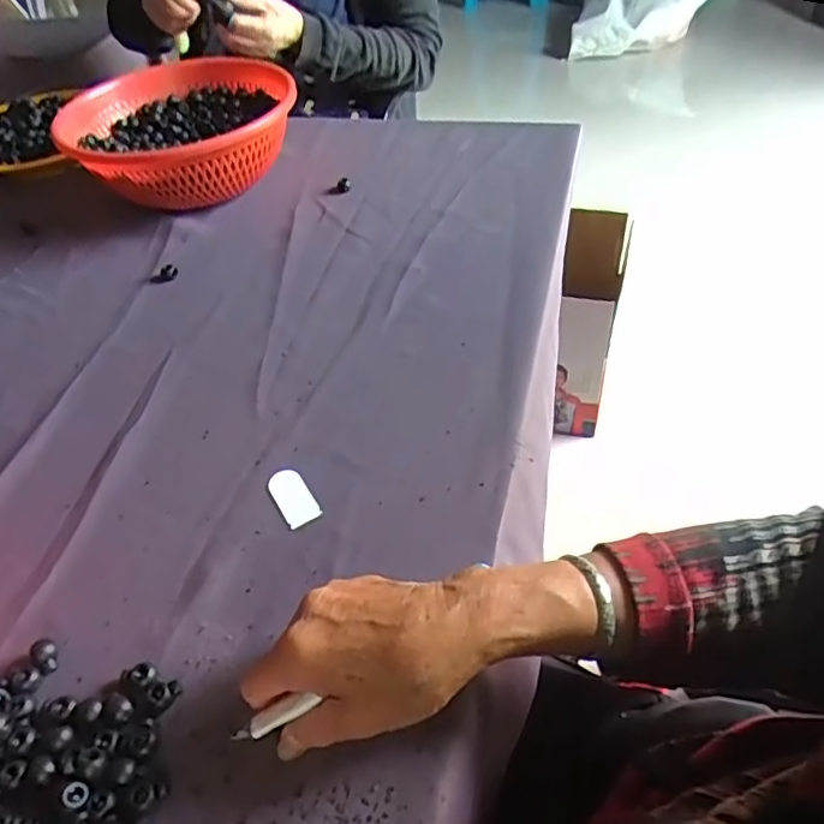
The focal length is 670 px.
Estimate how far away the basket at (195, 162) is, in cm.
71.1
